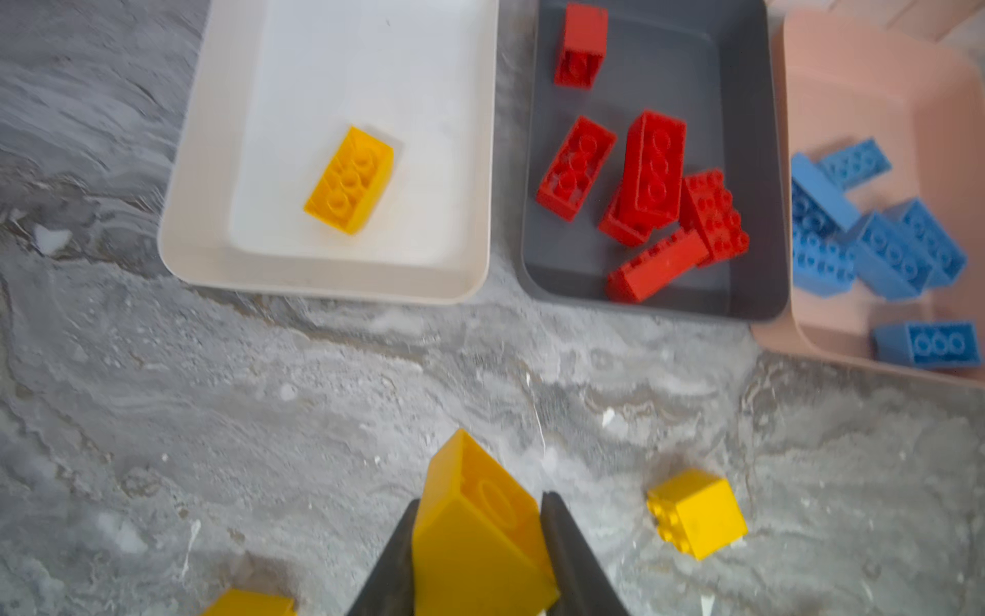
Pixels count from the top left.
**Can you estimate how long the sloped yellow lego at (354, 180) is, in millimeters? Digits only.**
65

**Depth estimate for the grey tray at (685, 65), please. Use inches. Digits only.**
12.0

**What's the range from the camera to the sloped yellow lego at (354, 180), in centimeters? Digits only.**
23.5

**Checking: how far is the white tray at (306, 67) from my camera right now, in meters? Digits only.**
0.263

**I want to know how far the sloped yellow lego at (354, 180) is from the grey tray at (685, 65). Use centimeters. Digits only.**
30.2

